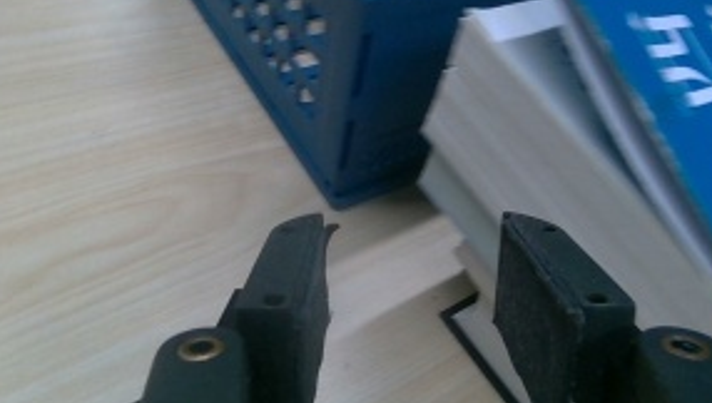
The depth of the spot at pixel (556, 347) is 7.6 cm.
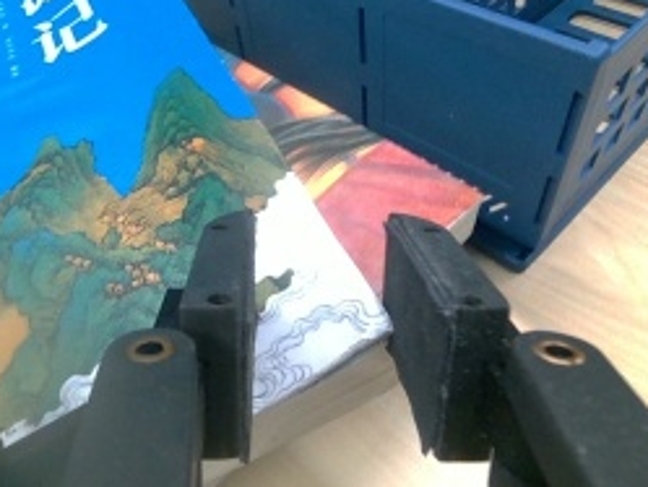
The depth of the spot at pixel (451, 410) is 7.8 cm.
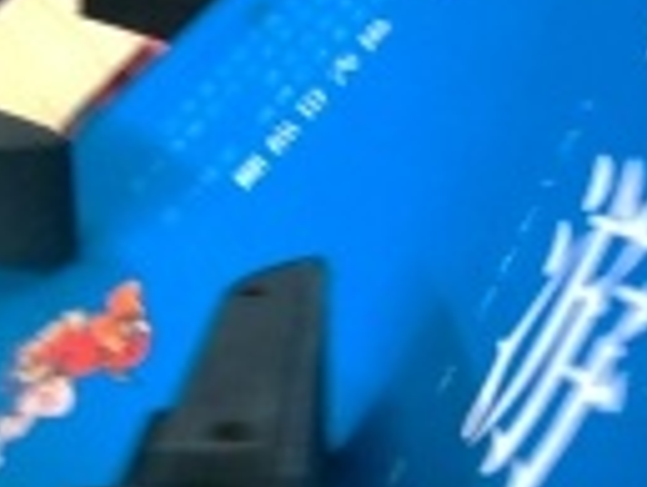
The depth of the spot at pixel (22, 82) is 44.4 cm.
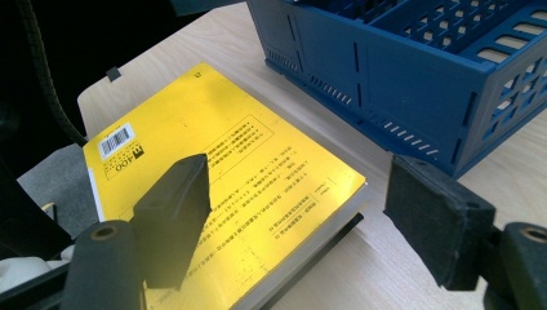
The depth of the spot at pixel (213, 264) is 15.0 cm.
